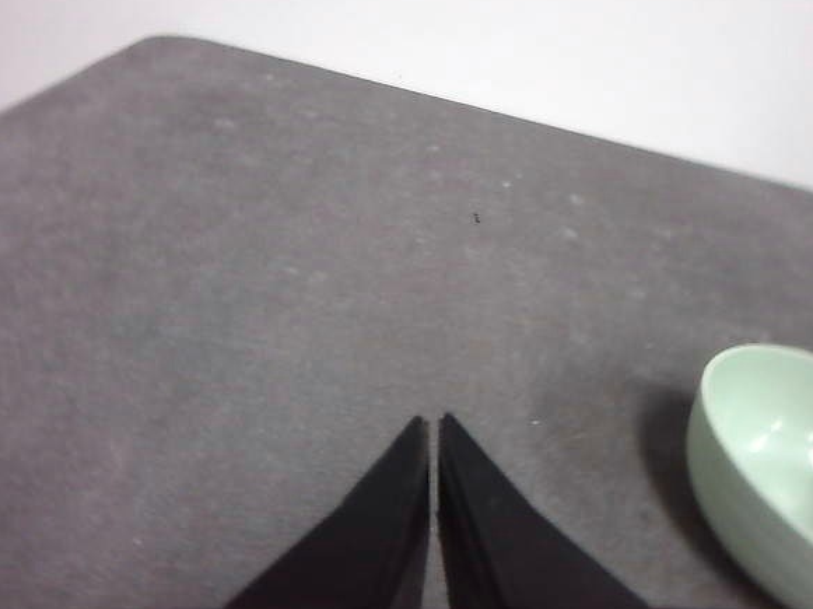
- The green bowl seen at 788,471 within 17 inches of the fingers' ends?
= yes
